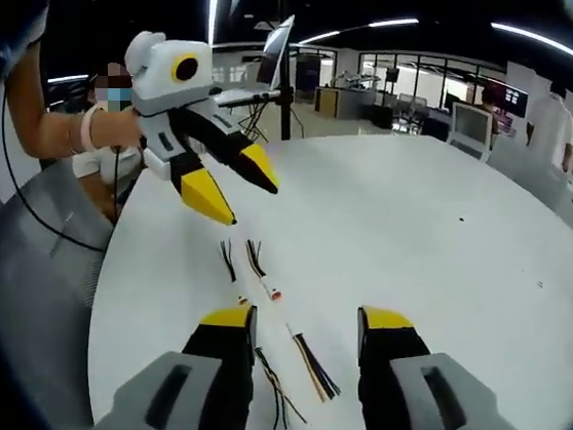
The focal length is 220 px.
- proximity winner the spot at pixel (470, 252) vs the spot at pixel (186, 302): The spot at pixel (186, 302).
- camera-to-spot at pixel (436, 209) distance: 33.7 cm.
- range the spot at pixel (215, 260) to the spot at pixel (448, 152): 90.5 cm.
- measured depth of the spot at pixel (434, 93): 403.6 cm.
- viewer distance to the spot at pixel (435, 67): 370.4 cm.
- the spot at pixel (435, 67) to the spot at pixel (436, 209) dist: 632.6 cm.
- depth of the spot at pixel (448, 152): 67.3 cm.
